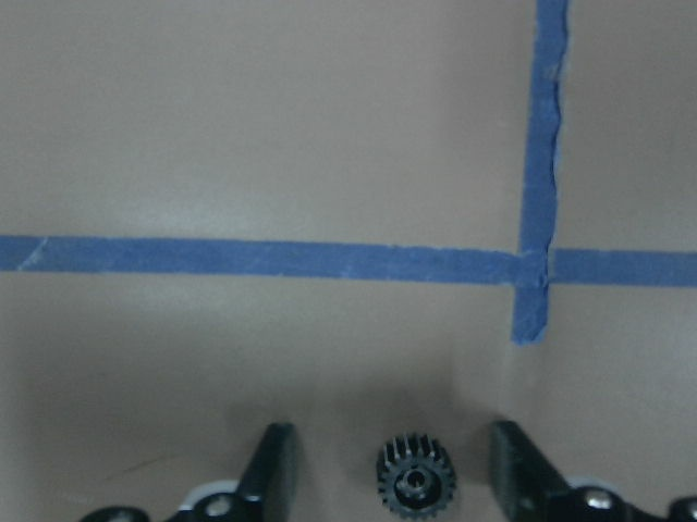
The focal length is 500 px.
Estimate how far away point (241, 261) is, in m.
0.142
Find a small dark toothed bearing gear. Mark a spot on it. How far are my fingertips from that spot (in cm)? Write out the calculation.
Where the fingertips would meet: pixel (390, 443), depth ≈ 16.0 cm
Small dark toothed bearing gear: pixel (415, 468), depth ≈ 14.2 cm
Forward = object depth − fingertip depth = 14.2 − 16.0 = -1.8 cm
Right of the fingertips ≈ 0.6 cm
Down from the fingertips ≈ 0.0 cm
Total distance = √(forward² + right² + down²) = √((-1.8)² + 0.6² + 0.0²) = 1.9 cm
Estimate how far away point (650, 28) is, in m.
0.135
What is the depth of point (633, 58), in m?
0.136
